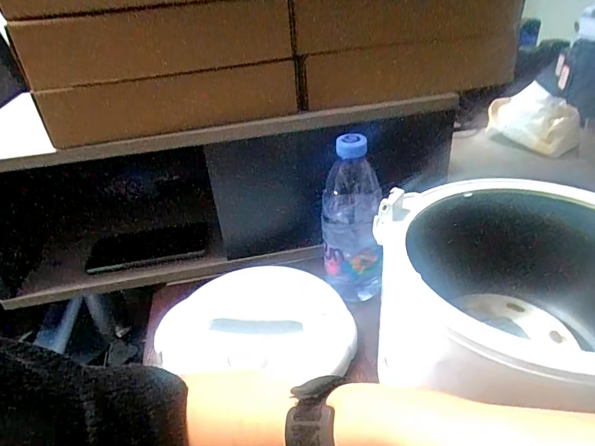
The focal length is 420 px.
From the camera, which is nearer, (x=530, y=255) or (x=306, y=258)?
(x=530, y=255)

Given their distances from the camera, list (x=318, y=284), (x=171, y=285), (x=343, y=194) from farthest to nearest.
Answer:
1. (x=171, y=285)
2. (x=318, y=284)
3. (x=343, y=194)

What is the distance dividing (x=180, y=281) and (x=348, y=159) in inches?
11.49

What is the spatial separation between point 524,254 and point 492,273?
0.034m

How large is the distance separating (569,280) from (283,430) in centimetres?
31.7

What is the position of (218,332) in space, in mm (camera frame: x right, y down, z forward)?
(-88, 122, 466)

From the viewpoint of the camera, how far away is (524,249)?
0.397m

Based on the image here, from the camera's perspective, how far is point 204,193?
1.776 feet

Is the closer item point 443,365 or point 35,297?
point 443,365

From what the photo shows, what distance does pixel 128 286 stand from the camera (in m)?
0.565

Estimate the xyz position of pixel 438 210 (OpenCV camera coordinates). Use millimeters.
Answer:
(124, -11, 369)

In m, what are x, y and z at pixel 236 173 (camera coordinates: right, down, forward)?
(-0.078, -0.063, 0.535)

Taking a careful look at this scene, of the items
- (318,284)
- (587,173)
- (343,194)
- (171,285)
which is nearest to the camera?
(343,194)

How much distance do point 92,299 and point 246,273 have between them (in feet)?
0.729

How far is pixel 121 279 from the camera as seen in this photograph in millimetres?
561

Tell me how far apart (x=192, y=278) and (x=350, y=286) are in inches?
8.64

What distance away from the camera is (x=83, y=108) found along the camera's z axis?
0.483 metres

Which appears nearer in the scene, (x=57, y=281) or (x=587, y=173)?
(x=57, y=281)

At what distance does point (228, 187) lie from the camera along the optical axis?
0.550 m

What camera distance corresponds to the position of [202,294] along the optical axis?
50.2 cm

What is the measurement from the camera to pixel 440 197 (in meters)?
0.368

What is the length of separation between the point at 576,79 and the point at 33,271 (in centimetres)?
102.3

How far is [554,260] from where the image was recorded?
0.397m
